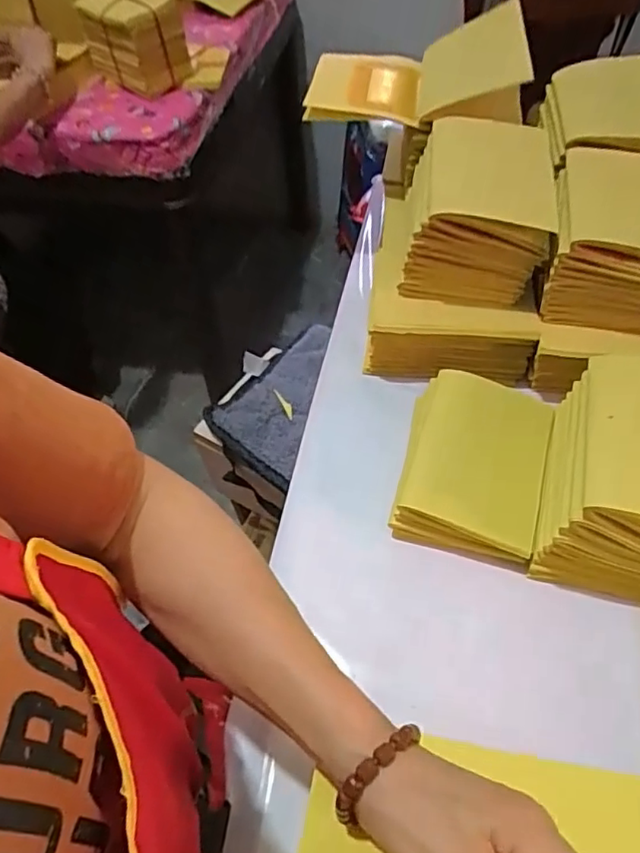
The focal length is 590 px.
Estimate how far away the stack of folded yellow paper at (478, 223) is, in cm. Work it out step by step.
Endpoints: (478, 119), (478, 306)
Physical size ≈ 18.9 cm
Size in the image = 306 - 119 = 187 px
Depth = focal length × physical size / size in the image = 590 × 18.9 / 187 = 59.6 cm
